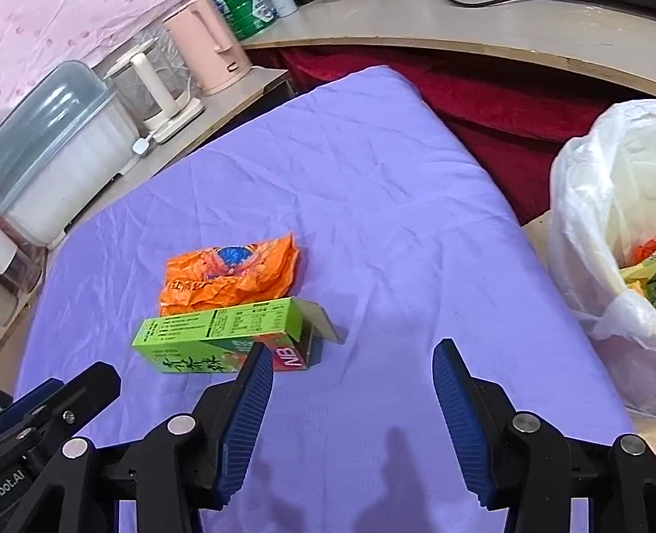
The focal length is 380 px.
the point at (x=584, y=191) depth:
8 inches
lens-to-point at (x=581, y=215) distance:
8 inches
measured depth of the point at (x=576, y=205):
8 inches
